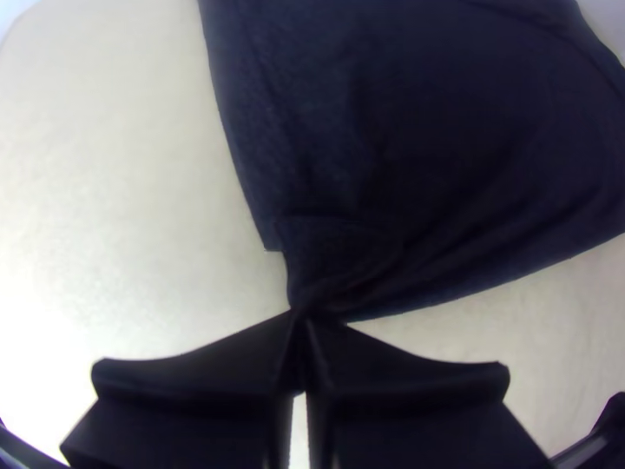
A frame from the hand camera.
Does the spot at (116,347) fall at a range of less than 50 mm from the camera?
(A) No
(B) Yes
A
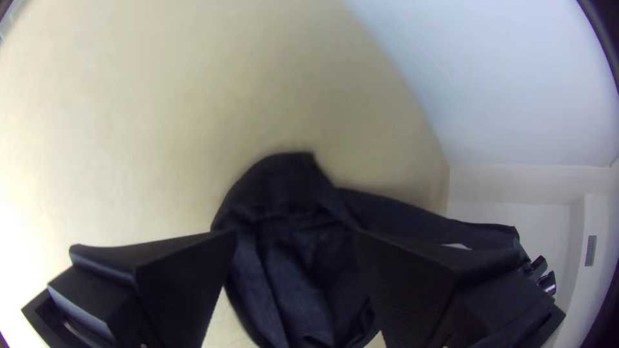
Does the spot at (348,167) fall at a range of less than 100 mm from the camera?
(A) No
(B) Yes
A
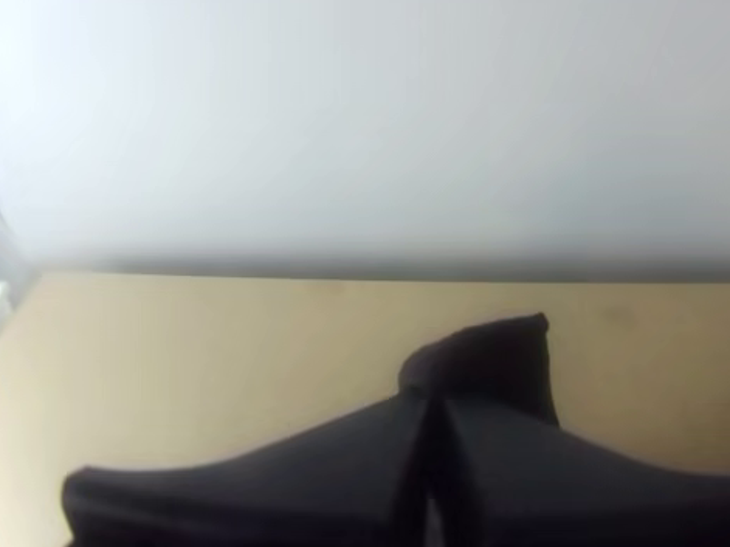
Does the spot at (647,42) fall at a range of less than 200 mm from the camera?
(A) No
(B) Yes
A
